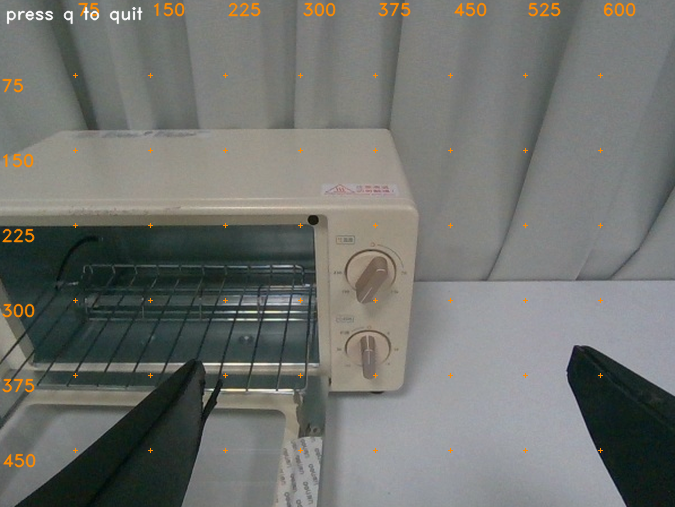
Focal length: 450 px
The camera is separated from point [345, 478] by 13.5 inches.
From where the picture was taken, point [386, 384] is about 15.1 inches away.
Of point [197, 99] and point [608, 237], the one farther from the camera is point [608, 237].
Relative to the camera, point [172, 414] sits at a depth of 3.2 inches.
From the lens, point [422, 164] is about 19.2 inches away.
